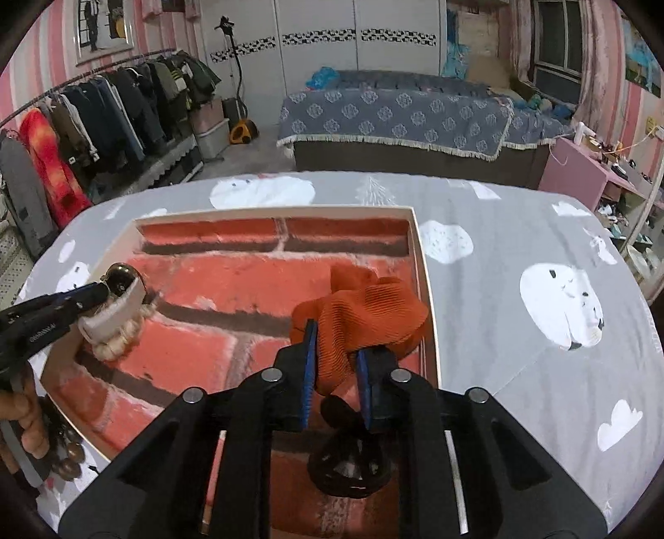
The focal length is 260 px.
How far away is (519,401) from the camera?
0.114 metres

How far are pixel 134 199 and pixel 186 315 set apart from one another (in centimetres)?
35.0

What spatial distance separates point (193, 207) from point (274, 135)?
2.871 meters

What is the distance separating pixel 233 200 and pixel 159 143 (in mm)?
1851

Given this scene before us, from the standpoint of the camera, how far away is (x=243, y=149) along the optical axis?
2.537 metres

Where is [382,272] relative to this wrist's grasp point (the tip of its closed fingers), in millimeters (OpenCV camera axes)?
(40, -30, 74)

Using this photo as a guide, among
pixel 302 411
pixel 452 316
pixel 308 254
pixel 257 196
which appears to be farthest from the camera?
pixel 257 196

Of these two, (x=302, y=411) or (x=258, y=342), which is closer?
(x=302, y=411)

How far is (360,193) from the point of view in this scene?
29.0 cm

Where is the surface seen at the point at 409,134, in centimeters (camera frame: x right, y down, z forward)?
(41.4, -68.8, 119.2)

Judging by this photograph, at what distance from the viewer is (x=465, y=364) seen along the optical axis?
141 mm

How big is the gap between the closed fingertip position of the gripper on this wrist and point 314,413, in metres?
0.053

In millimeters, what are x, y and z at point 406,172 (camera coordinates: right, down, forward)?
(430, -524, 1357)

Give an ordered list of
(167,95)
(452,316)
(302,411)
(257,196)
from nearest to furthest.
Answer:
(302,411) < (452,316) < (257,196) < (167,95)

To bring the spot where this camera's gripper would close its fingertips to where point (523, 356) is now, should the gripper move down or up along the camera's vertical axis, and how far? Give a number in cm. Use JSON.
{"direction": "down", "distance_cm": 2.9}

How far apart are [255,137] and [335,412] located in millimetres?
3221

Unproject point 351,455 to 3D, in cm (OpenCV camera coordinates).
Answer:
(1.1, 10.2, 10.8)

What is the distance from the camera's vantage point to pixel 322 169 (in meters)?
1.393

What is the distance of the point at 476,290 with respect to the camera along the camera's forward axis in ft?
0.586

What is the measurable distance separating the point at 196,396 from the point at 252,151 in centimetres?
280.1

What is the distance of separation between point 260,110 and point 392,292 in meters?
3.540

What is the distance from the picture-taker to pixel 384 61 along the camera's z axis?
232.5 centimetres

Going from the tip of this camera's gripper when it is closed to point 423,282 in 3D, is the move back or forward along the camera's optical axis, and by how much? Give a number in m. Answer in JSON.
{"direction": "forward", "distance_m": 0.031}

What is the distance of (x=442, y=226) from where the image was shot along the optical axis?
0.768 feet

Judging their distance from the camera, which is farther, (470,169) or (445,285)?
(470,169)

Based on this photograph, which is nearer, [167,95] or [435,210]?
[435,210]

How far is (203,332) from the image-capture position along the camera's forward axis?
0.177 meters
